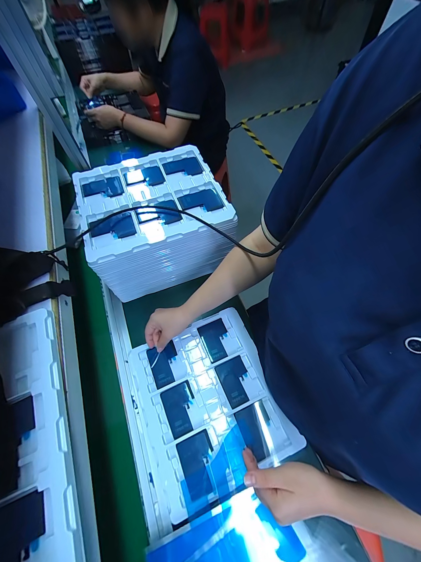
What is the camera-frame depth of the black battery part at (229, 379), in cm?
51.0
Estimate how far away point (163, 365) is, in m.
0.52
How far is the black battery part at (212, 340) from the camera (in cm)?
55.3
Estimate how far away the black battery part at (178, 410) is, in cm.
48.3
